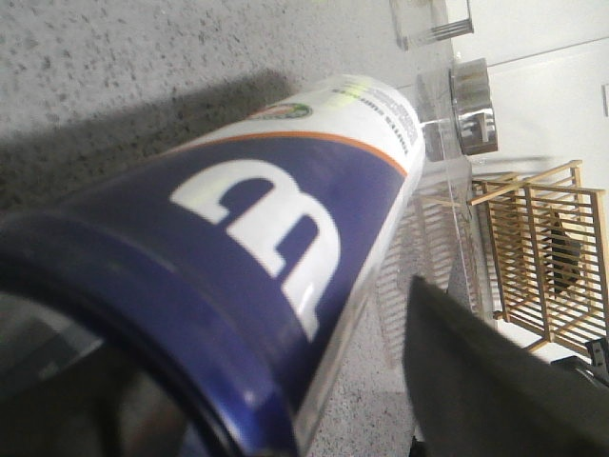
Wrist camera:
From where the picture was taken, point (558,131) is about 131.2 cm away.
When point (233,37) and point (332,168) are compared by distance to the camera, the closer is point (332,168).
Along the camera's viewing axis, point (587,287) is 116.2 cm out.
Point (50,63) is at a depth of 13.0 cm.
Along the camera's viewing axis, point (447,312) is 9.4 cm out.
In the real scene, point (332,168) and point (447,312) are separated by 4.3 cm, point to point.
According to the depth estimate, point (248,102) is 22.6 cm from the camera.
